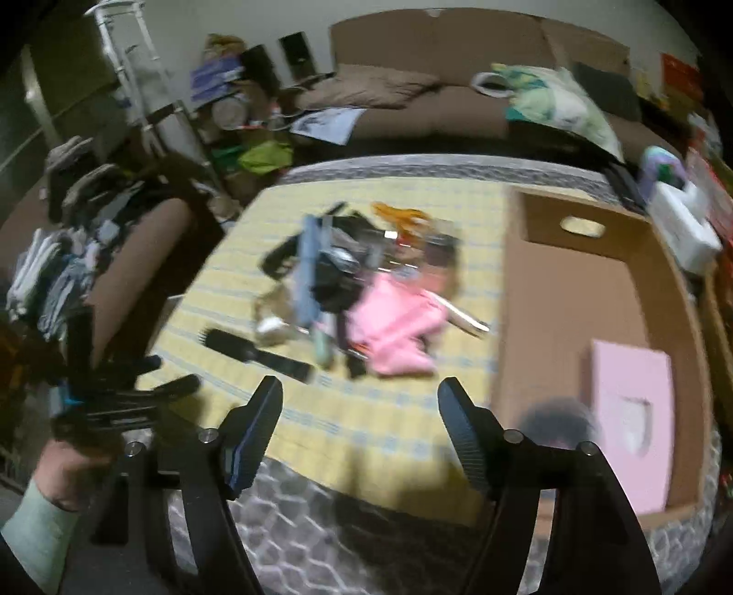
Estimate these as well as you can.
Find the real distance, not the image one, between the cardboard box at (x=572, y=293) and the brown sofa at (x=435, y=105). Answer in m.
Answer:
~0.973 m
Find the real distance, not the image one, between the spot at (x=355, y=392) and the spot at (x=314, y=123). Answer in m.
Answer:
~1.132 m
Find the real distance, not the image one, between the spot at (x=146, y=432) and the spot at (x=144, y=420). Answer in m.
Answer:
~0.226 m
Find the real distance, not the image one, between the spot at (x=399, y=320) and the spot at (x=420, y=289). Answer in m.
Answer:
~0.049 m
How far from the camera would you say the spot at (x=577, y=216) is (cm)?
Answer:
~28.5 cm
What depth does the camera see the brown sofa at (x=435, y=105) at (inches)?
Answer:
~34.8 in
